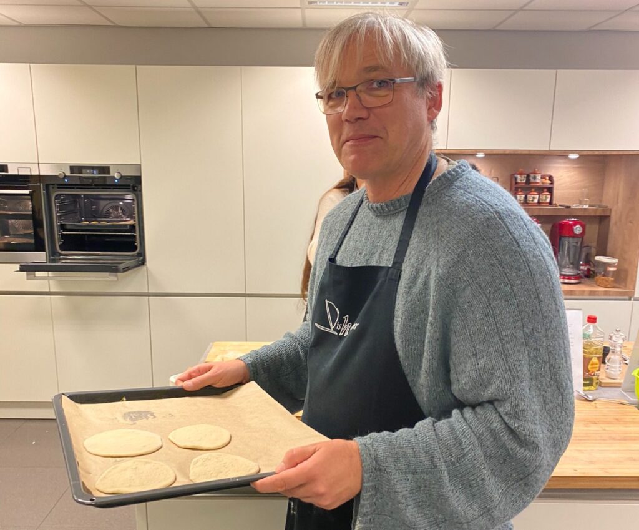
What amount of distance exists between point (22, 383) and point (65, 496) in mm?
1044

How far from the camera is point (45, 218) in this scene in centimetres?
289

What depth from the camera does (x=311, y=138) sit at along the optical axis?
2.80m

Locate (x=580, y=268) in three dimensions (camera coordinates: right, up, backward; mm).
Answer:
(1756, -25, -3312)

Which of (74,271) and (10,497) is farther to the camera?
(74,271)

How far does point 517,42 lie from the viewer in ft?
10.8

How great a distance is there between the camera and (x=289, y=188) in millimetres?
2850

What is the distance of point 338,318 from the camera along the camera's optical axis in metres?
0.86

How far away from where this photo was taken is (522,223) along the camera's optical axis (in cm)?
69

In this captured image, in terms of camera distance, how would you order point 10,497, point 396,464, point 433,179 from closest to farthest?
point 396,464 → point 433,179 → point 10,497

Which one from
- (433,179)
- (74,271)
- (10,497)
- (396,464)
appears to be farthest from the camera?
(74,271)

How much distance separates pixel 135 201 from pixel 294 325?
1183 millimetres

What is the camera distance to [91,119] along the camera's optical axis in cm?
280

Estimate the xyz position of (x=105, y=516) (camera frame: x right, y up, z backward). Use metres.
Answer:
(-0.95, -1.12, -2.19)

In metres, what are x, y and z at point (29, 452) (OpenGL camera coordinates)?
(-1.59, -1.03, -2.70)

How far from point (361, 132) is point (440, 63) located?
0.17 m

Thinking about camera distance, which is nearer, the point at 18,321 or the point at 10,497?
the point at 10,497

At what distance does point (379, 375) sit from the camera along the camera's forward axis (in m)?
0.78

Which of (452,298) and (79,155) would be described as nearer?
(452,298)

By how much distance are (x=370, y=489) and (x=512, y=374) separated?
0.24m

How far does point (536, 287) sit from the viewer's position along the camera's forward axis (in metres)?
0.65

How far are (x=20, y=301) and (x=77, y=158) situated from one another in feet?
3.09

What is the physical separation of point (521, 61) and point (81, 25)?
2.90m
